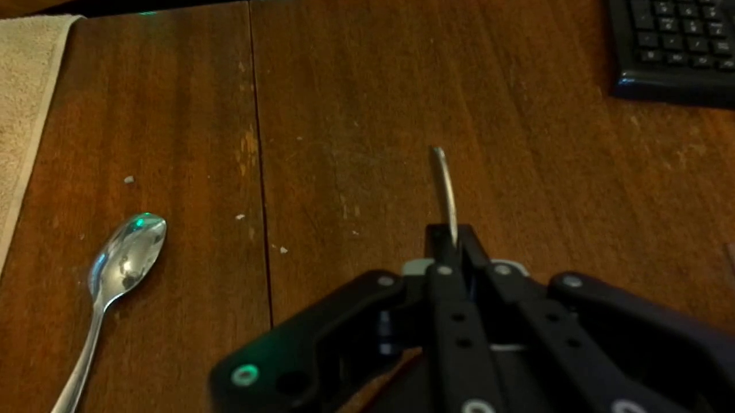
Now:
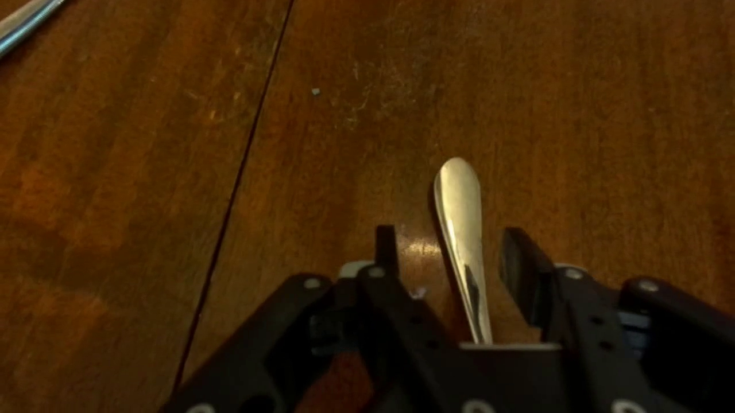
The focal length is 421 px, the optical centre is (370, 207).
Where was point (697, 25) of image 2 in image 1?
[597, 187]
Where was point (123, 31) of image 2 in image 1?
[144, 385]
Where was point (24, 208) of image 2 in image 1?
out of view
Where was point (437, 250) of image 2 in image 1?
out of view
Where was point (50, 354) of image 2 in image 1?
out of view
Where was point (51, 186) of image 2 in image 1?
out of view
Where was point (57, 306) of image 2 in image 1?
out of view
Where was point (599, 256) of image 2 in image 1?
out of view
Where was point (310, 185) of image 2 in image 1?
out of view
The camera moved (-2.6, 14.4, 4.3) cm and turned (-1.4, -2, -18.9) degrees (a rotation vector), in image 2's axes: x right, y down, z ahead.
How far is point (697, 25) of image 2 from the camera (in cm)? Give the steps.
Same point in image 1: (597, 187)
Lens distortion: small
Without the rotation = (597, 187) rotated by (1.4, 2, 18.9) degrees = (612, 255)
Parallax in y = 255 − 25 = 230 px
Pixels from centre = 255 − 207 = 48 px
Depth = (focal length × move down − pixels from centre × move ahead) ÷ parallax = (421 × 14.4 − 48 × 4.3) ÷ 230 = (6062.4 − 206.4) ÷ 230 = 5856 ÷ 230 = 25.5 cm
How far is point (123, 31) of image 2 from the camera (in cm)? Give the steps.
Same point in image 1: (144, 385)
Lens distortion: small
Without the rotation = (144, 385) rotated by (1.4, 2, 18.9) degrees = (122, 292)
Parallax in y = 292 − 31 = 261 px
Pixels from centre = 292 − 207 = 85 px
Depth = (focal length × move down − pixels from centre × move ahead) ÷ parallax = (421 × 14.4 − 85 × 4.3) ÷ 261 = (6062.4 − 365.5) ÷ 261 = 5696.9 ÷ 261 = 21.8 cm
